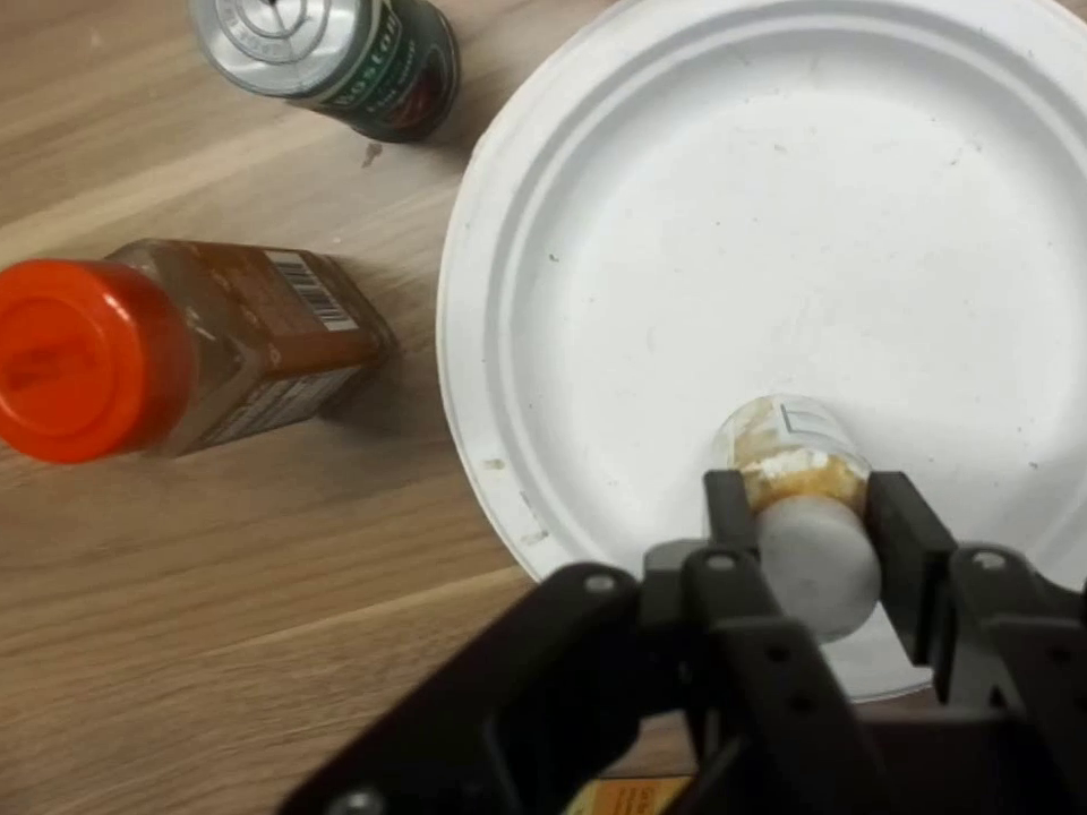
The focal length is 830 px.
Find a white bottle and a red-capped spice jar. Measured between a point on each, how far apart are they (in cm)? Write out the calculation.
White bottle: pixel (801, 437), depth ~ 18.4 cm
Red-capped spice jar: pixel (67, 362), depth ~ 17.2 cm
Difference across the image ~ 15.5 cm
Depth difference = 18.4 - 17.2 = 1.2 cm
Distance = sqrt(difference across the image**2 + depth difference**2) = sqrt(15.5**2 + 1.2**2) = 15.5 cm
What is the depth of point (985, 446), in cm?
25.3
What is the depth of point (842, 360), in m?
0.255
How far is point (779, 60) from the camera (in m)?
0.237
